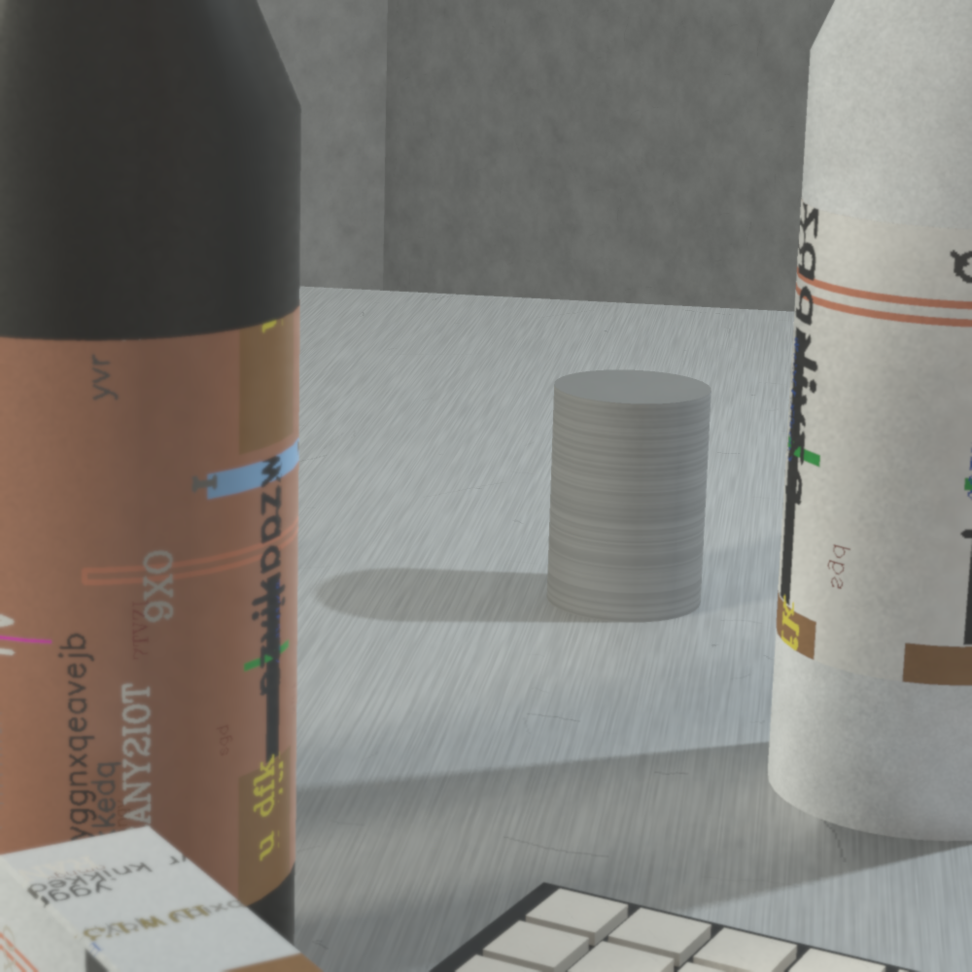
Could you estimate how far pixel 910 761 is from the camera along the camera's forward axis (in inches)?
24.01

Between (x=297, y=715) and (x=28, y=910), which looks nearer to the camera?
(x=28, y=910)

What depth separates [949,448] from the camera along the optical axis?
589 millimetres

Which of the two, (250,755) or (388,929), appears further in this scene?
(388,929)

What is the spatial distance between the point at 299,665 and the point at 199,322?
0.30 metres

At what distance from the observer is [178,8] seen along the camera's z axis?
428mm

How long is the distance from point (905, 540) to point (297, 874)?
16.3cm

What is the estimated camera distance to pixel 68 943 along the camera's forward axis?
39.5 cm

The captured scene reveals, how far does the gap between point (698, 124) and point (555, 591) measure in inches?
138.83

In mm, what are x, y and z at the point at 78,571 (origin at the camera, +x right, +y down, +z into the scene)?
(-71, 15, 438)

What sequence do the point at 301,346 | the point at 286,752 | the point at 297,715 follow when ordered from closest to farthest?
the point at 286,752, the point at 297,715, the point at 301,346

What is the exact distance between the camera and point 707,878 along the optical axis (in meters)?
0.59

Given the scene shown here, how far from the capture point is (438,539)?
0.86m

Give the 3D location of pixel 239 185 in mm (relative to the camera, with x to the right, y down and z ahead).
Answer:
(-43, -52, 434)

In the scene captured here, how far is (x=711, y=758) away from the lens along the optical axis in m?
0.66

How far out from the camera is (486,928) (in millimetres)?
525
